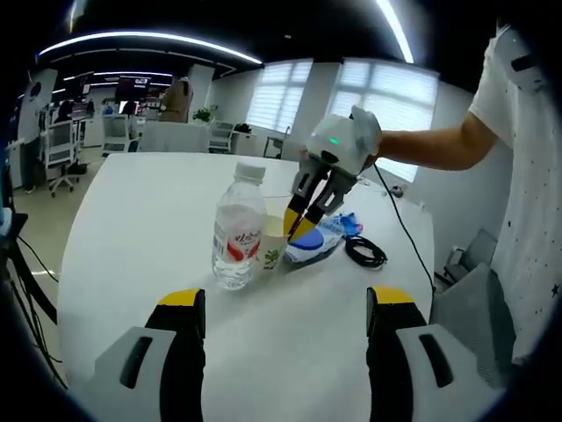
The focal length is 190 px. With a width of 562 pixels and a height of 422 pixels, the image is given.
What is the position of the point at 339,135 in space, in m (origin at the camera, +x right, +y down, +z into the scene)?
(0.059, -0.081, 0.187)

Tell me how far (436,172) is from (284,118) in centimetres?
297.2

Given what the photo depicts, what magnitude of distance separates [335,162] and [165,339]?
0.222 meters

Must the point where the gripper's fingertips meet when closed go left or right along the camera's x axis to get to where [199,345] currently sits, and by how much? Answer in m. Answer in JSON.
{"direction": "left", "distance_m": 0.039}

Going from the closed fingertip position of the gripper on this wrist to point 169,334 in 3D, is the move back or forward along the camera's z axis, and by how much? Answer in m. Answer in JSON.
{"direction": "back", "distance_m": 0.069}

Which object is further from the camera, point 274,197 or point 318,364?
point 274,197

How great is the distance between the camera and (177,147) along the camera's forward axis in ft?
3.093

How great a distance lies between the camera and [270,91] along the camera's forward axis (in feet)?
12.072

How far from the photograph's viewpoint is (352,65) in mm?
2346

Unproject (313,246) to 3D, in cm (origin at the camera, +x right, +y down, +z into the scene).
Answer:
(6.0, 8.0, 38.8)

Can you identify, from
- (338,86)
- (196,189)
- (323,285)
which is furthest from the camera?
(338,86)

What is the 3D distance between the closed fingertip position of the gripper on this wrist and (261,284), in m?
0.164

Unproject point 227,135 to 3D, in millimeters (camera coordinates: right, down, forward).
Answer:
(-1095, -1383, 3182)

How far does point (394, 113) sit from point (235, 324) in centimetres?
292.9

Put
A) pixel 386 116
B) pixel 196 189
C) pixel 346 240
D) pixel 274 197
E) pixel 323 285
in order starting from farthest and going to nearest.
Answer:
pixel 386 116, pixel 274 197, pixel 196 189, pixel 346 240, pixel 323 285

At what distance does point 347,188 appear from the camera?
0.802 feet

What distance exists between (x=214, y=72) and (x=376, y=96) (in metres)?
5.400

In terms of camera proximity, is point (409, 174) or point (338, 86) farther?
point (338, 86)

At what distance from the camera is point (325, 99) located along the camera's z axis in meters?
2.805

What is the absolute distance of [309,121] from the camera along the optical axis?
10.136 ft

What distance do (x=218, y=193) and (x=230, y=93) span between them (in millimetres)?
5750

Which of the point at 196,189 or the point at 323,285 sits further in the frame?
the point at 196,189

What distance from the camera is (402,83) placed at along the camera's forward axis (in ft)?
6.148

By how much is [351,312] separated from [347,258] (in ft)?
0.531

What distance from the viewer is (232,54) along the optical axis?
3.409 m

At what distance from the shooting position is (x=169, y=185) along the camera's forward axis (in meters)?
0.478

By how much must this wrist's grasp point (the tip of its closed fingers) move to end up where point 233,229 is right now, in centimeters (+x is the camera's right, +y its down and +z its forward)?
(-5.5, -2.9, 7.3)
